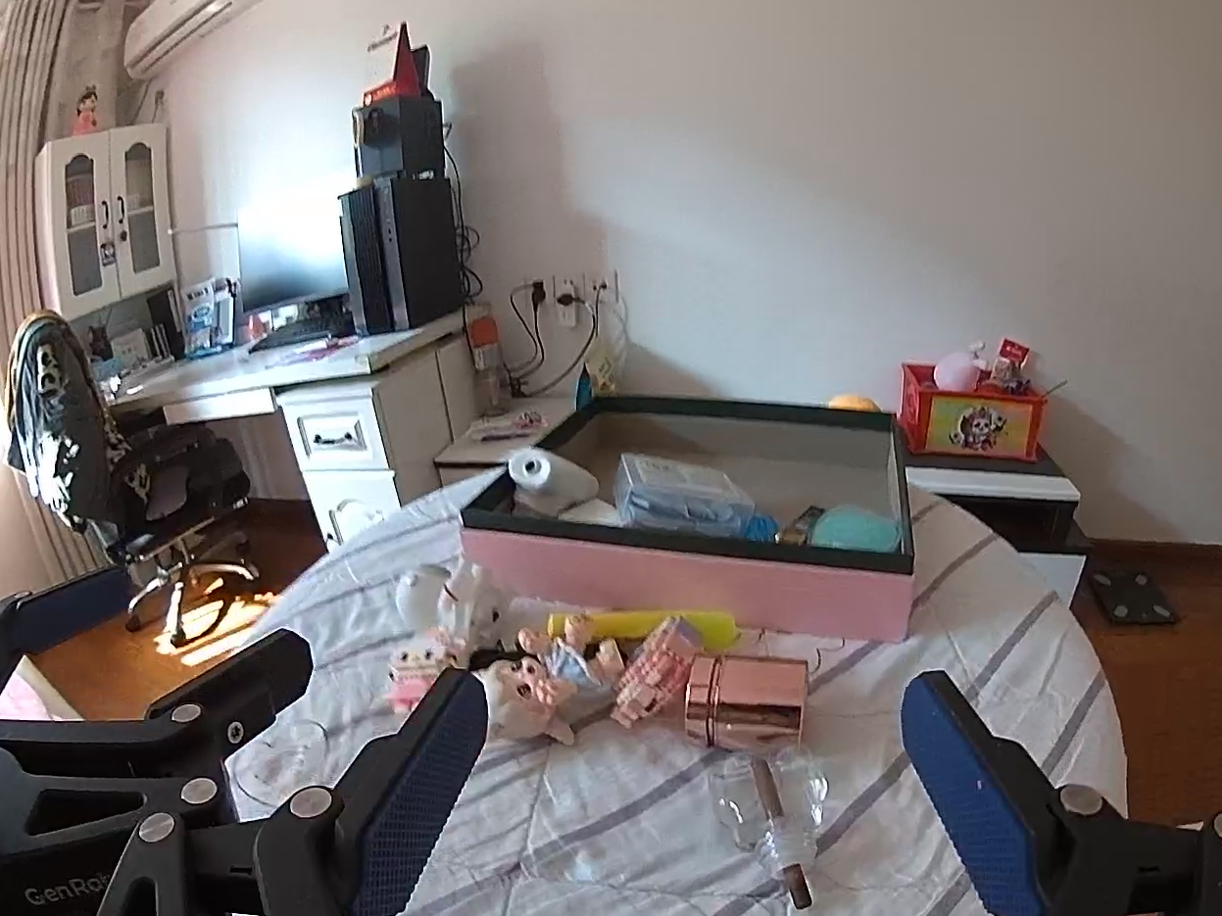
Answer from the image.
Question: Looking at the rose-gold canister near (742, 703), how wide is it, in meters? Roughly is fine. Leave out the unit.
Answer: 0.05

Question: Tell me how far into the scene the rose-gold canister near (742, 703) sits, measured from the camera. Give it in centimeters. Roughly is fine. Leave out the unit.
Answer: 25

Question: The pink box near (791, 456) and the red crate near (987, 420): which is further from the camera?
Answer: red crate

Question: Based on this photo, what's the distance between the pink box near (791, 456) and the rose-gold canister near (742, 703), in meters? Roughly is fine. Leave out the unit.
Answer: 0.33

